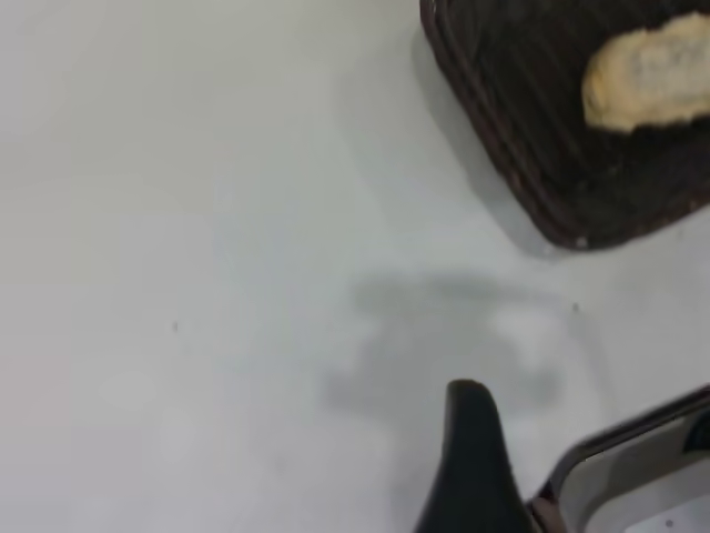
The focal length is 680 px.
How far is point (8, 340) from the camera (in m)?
0.547
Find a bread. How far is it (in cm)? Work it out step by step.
Pixel: (649, 72)
Edges: (640, 29), (657, 125)
Span in the image = √((657 − 640)² + (125 − 29)²) = 97 px
Actual span ≈ 6.2 cm
Depth = focal length × actual span / span in the image = 680 × 6.2 / 97 = 43.5 cm
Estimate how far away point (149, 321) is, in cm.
53.3
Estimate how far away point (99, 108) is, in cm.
53.8
